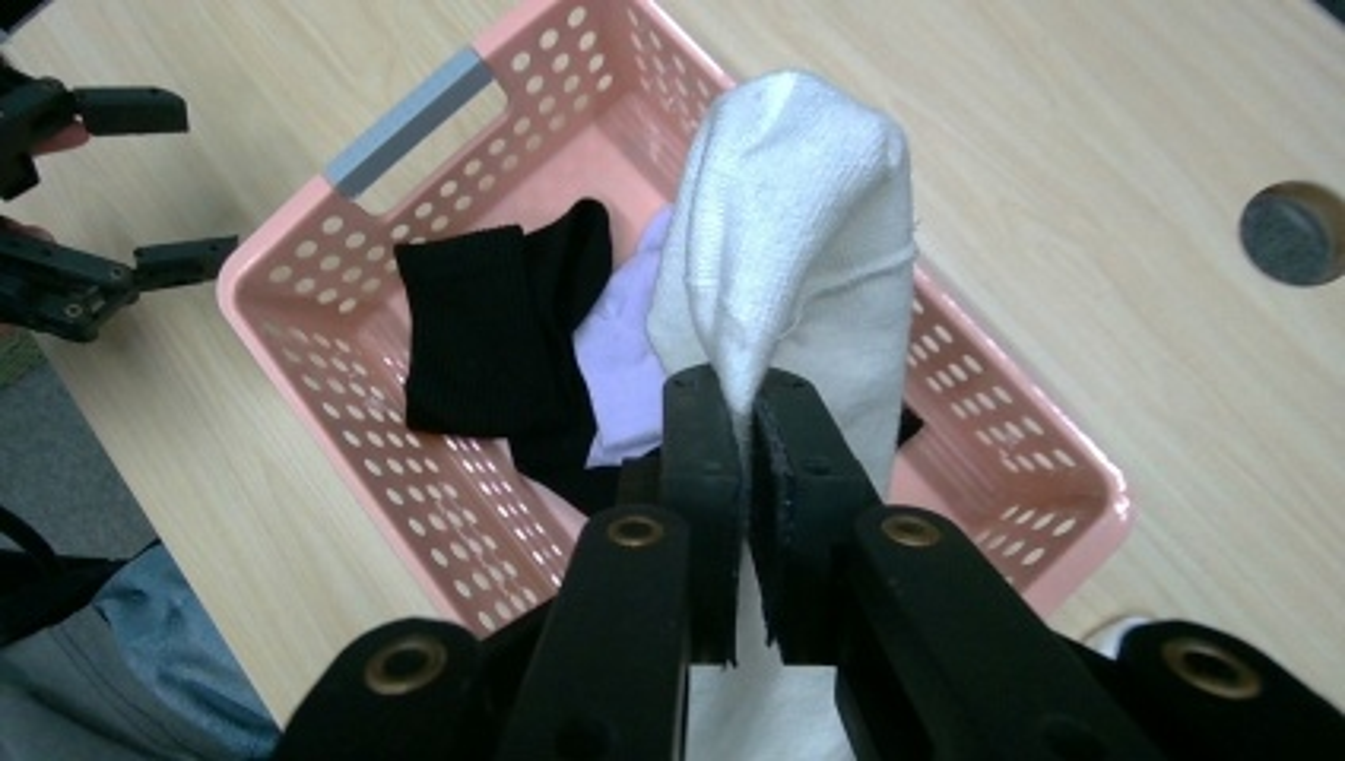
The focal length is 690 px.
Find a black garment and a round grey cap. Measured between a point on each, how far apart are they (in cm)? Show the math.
Black garment: pixel (490, 340), depth ≈ 31.0 cm
Round grey cap: pixel (1292, 233), depth ≈ 30.7 cm
Gap across the image ≈ 36.3 cm
Depth gap = 31.0 - 30.7 = 0.3 cm
Straight-line distance = √(gap across the image² + depth gap²) = √(36.3² + 0.3²) = 36.3 cm
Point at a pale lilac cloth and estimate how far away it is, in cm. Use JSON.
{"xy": [616, 366], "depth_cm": 31.6}
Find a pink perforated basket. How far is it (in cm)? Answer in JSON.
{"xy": [394, 467], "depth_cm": 28.6}
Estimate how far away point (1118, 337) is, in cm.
30.8
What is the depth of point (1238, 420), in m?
0.298
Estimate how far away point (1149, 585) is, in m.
0.294
